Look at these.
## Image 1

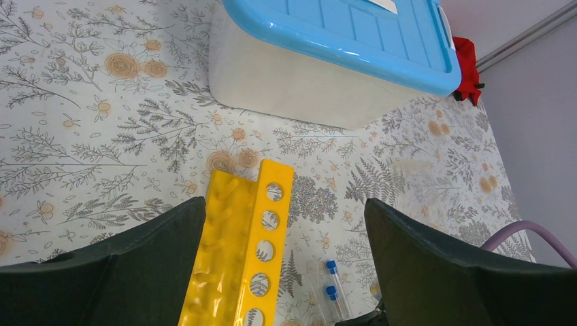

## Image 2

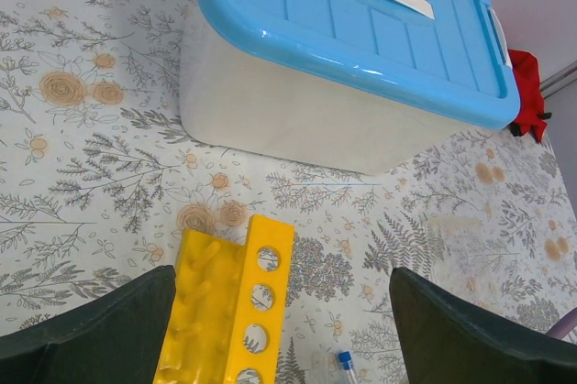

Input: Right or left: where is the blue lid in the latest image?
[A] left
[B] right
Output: [B] right
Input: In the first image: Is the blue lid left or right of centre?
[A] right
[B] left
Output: [A] right
